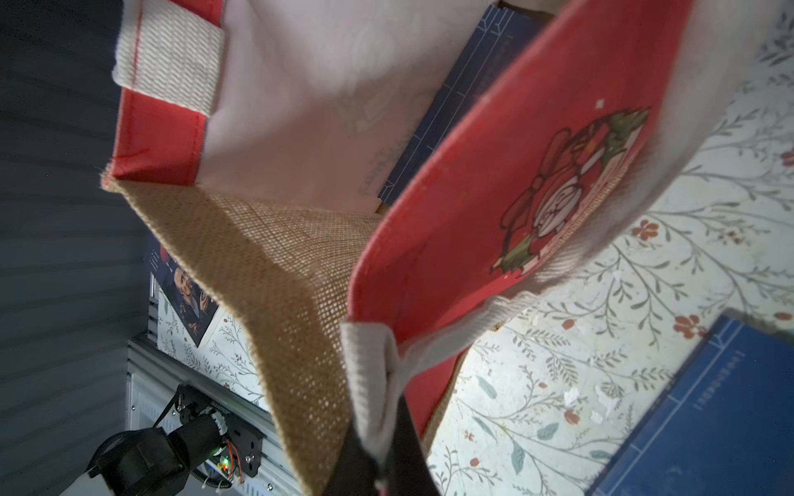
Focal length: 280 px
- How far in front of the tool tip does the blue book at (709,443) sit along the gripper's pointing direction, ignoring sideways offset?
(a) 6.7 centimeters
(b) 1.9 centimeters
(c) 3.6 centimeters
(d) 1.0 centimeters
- a
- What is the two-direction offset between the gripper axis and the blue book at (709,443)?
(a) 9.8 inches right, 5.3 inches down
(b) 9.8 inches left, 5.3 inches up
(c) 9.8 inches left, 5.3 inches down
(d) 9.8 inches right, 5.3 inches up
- a
